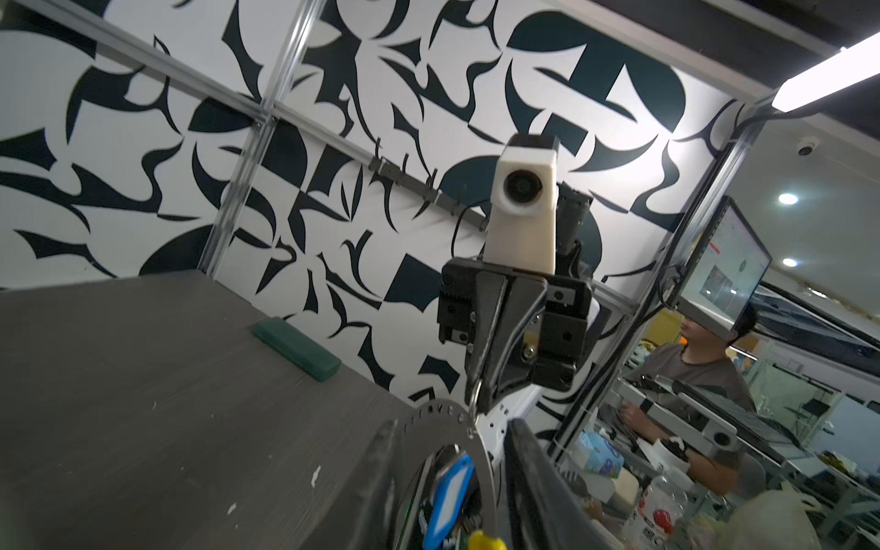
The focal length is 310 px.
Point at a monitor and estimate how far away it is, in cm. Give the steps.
Pixel: (725, 268)
Edge pixels: (694, 320), (749, 226)
Size in pixels = √((749 − 694)² + (320 − 226)²) = 109 px
Actual size ≈ 20.5 cm
Depth = focal length × actual size / size in pixels = 310 × 20.5 / 109 = 58.3 cm
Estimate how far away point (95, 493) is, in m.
0.328
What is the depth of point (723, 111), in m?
0.675
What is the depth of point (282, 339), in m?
0.669
